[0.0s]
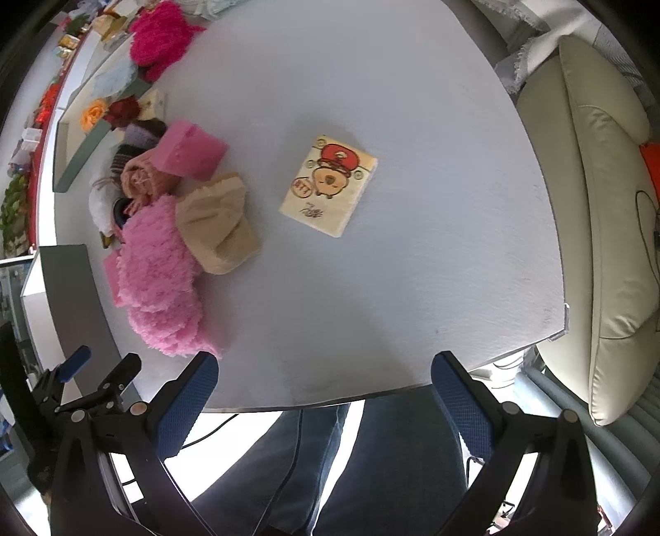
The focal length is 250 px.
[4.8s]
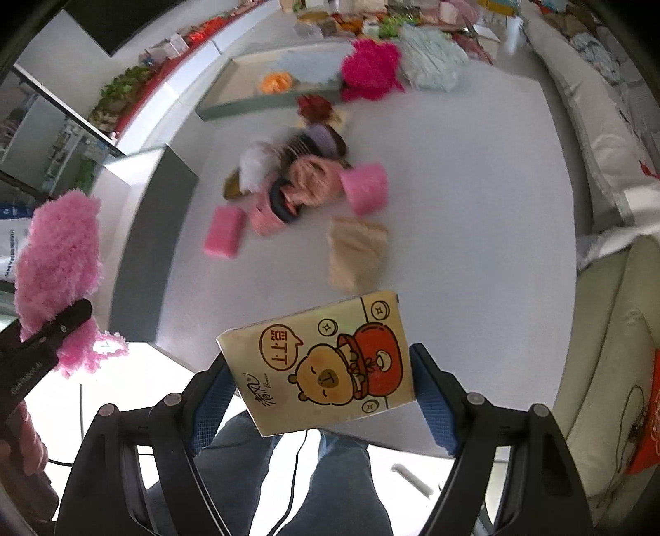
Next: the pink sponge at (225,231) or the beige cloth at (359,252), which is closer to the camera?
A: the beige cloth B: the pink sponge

A: the beige cloth

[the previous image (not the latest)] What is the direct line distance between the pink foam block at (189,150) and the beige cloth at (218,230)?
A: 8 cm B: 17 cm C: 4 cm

A: 8 cm

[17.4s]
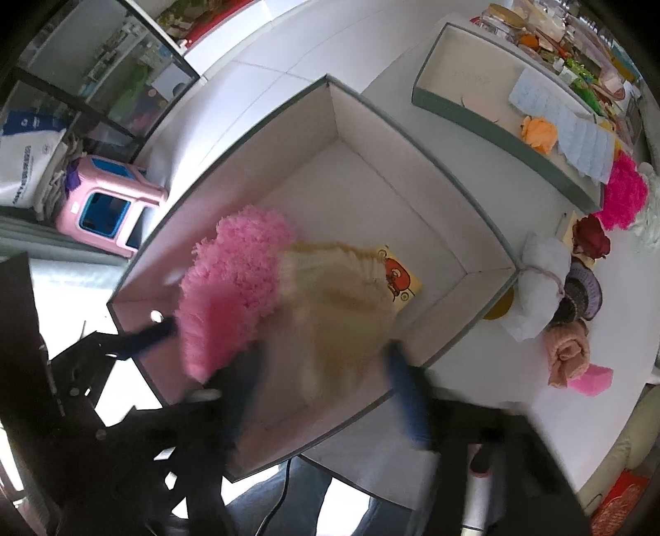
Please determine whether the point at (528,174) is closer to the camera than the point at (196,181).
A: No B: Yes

A: No

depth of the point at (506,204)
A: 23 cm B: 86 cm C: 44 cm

A: 23 cm

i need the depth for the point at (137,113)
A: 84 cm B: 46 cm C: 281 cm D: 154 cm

A: 84 cm

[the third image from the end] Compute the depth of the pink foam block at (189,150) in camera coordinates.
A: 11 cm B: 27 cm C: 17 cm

C: 17 cm

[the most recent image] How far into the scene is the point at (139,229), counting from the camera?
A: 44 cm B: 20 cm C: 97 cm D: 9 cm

C: 97 cm

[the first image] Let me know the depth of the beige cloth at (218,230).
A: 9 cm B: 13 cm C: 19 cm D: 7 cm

C: 19 cm

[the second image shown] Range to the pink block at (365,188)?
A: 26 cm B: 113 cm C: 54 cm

A: 26 cm

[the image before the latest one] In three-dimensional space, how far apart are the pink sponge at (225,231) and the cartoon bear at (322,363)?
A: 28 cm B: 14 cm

A: 28 cm

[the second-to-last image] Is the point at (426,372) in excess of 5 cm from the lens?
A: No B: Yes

B: Yes

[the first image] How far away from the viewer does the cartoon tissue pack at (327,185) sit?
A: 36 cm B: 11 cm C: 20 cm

C: 20 cm

